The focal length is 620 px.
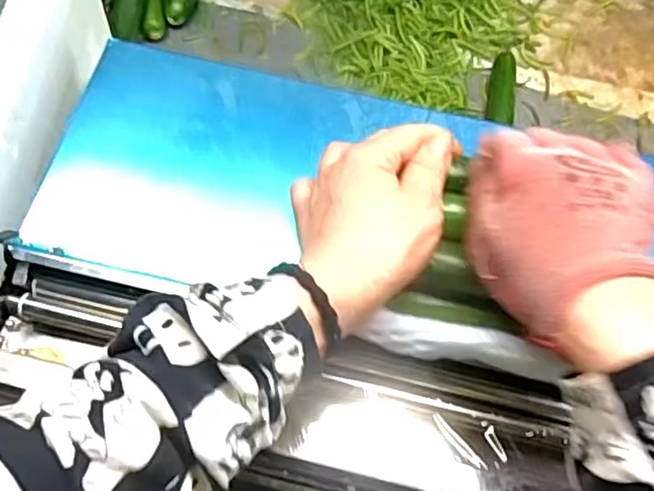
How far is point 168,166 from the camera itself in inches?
16.72

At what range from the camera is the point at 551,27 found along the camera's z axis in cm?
68.7

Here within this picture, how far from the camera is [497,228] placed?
30.2 centimetres

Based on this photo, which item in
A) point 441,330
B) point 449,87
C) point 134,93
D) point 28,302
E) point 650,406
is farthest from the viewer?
point 449,87

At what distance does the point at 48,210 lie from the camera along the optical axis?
40.1 cm

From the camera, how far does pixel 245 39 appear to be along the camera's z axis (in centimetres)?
67.4

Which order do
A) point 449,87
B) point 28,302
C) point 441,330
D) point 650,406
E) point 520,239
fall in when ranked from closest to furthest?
point 650,406
point 520,239
point 441,330
point 28,302
point 449,87

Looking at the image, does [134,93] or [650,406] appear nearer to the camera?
[650,406]

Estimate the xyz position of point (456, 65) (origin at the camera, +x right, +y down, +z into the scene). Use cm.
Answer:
(13.7, -18.8, 66.2)

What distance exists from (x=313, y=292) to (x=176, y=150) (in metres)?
0.191

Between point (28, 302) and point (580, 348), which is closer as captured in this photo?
point (580, 348)

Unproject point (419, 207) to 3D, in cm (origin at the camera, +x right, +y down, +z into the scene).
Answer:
(4.8, -1.9, 31.7)

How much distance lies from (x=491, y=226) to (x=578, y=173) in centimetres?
4.8

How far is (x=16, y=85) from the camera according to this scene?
16.68 inches

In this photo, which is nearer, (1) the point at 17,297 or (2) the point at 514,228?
(2) the point at 514,228

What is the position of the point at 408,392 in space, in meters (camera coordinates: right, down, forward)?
(0.049, 0.089, 0.365)

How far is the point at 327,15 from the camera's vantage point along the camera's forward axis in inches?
26.55

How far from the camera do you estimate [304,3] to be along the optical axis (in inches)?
27.22

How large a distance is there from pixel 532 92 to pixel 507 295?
425mm

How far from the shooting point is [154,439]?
0.246 metres

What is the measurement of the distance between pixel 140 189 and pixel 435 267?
0.208m

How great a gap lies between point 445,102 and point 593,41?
0.623 feet

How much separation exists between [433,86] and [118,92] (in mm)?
324
